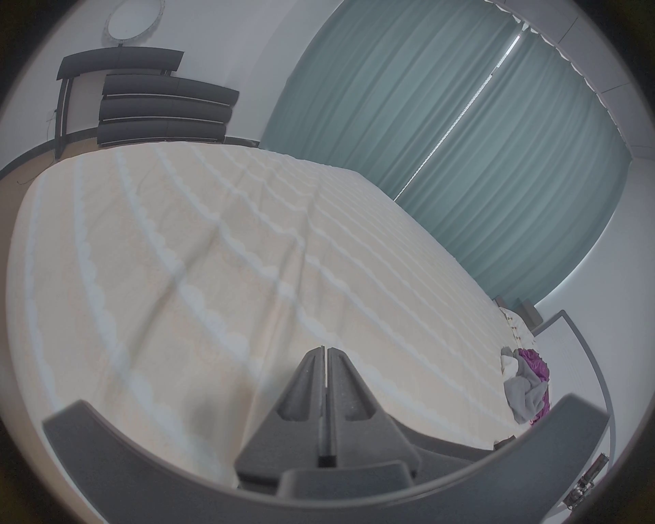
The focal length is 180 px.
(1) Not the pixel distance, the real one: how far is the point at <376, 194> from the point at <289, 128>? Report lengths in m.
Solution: 1.325 metres
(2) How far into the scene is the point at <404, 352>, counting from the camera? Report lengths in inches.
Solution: 8.5 inches
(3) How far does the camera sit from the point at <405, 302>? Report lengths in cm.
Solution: 30.1 centimetres
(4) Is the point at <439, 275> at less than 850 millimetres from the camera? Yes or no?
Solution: Yes
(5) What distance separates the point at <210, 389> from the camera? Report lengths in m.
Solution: 0.094 metres
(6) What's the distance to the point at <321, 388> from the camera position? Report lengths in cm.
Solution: 6.3 centimetres
